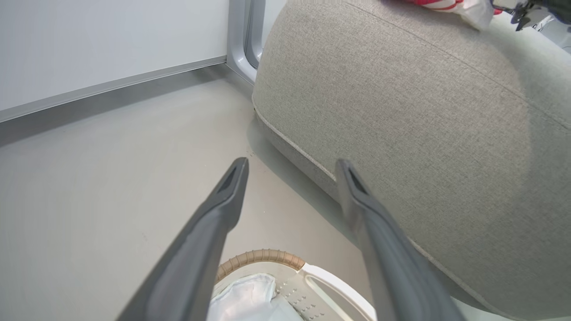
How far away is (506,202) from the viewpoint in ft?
0.726

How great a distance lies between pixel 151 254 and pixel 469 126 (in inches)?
17.51

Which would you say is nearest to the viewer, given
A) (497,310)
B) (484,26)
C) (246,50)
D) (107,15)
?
(484,26)

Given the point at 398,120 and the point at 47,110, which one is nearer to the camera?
the point at 398,120

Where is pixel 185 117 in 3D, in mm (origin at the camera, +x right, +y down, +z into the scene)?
(-240, -126, 513)

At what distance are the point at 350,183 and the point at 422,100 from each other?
0.200 meters

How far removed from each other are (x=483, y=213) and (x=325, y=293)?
20.1cm

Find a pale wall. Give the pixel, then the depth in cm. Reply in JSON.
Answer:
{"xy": [112, 40], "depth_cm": 37.9}

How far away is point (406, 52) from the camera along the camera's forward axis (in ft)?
0.772

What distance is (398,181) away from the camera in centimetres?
28.5

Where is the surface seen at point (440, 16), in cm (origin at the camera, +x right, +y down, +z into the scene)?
(17.9, -17.8, 23.9)

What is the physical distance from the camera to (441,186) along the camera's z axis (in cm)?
25.4

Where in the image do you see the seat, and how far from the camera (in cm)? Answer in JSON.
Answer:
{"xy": [424, 134], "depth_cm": 24.3}

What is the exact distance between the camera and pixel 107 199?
35.0cm

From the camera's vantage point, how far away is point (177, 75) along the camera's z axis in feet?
1.948

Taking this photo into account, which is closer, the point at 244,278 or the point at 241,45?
the point at 244,278

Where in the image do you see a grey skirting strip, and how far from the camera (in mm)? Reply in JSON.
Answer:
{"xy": [112, 87], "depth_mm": 434}

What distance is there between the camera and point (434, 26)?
234 millimetres

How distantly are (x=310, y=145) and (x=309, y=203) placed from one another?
15.5 centimetres

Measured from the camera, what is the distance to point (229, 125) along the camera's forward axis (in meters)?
0.535
